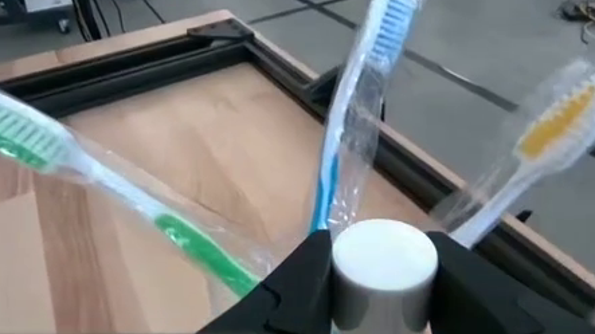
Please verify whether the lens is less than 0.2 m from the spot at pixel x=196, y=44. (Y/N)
N
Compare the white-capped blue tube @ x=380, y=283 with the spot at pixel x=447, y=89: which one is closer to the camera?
The white-capped blue tube @ x=380, y=283 is closer.
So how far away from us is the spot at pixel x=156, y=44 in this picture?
I'd say 0.510 m.
